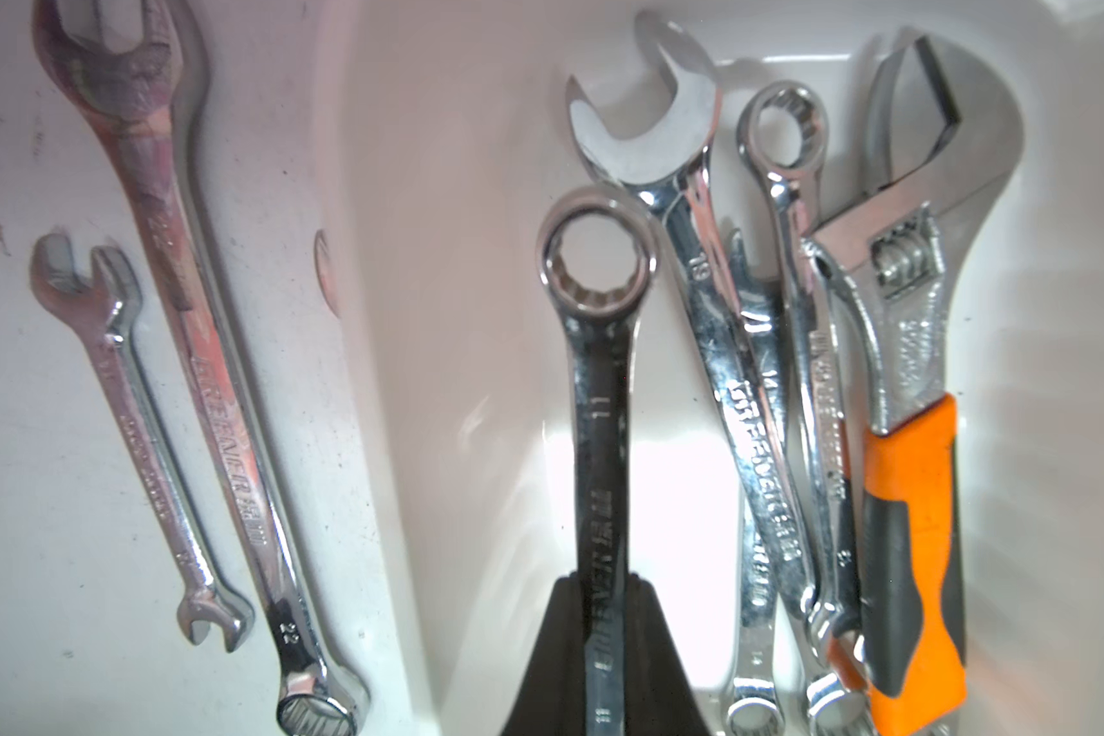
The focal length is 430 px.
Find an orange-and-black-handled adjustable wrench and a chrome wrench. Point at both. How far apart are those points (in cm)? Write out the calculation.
Orange-and-black-handled adjustable wrench: at (898, 239), depth ~ 10.9 cm
Chrome wrench: at (843, 730), depth ~ 15.9 cm
Difference in the image plane ~ 15.7 cm
Depth difference = 15.9 - 10.9 = 5.0 cm
Straight-line distance = sqrt(difference in the image plane**2 + depth difference**2) = sqrt(15.7**2 + 5.0**2) = 16.5 cm
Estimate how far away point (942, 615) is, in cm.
12.6
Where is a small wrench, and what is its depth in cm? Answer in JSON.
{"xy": [594, 387], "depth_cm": 8.1}
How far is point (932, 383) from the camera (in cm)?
11.7
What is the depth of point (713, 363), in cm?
12.9
